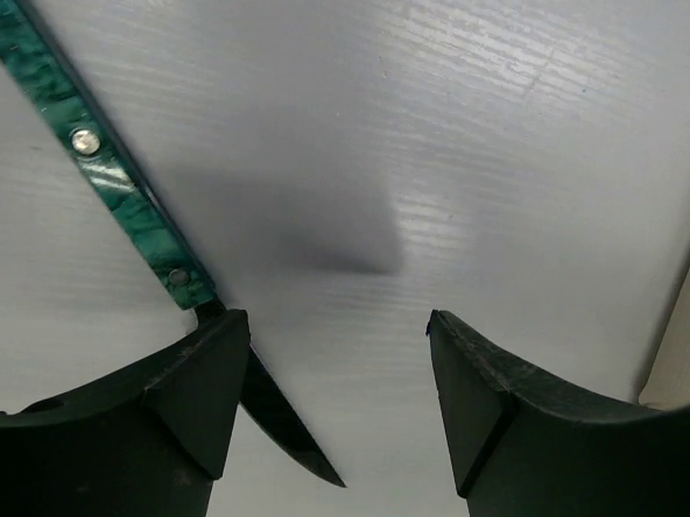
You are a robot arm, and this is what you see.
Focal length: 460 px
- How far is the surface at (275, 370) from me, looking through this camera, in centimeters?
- 17.8 centimeters
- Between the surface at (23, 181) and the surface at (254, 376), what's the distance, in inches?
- 3.9 inches
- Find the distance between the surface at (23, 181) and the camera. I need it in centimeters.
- 13.1 centimeters
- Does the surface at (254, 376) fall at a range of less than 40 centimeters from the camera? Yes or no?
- yes
